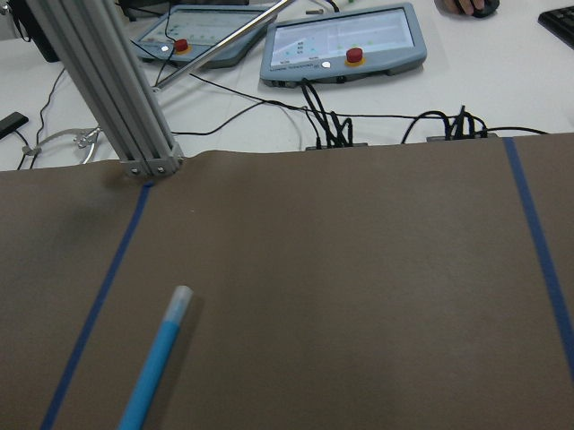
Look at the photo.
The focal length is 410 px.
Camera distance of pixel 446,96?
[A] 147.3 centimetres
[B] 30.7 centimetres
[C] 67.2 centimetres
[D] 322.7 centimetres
[C] 67.2 centimetres

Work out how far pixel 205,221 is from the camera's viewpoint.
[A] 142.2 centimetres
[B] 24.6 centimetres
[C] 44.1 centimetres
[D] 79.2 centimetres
[C] 44.1 centimetres

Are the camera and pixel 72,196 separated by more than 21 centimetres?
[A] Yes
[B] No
[A] Yes

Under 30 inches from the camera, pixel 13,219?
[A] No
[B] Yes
[B] Yes

